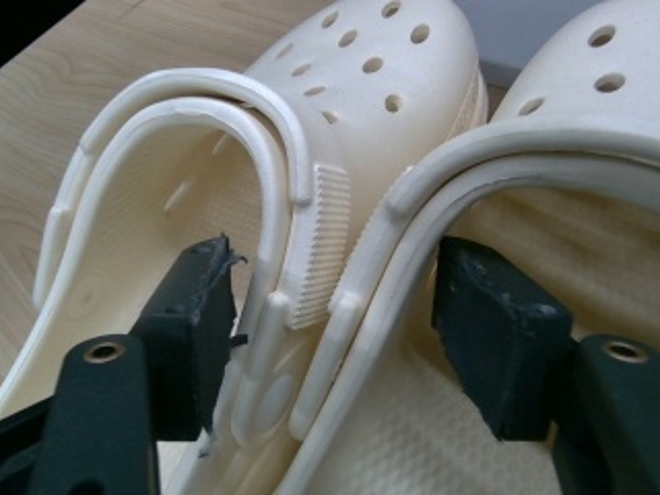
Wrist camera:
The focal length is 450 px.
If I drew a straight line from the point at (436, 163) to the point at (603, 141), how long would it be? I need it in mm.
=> 25
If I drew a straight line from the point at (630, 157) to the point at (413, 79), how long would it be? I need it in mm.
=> 93
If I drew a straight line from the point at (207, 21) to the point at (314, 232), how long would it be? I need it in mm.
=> 296
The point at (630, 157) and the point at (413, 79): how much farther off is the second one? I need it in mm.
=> 82
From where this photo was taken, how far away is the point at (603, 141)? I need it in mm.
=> 67
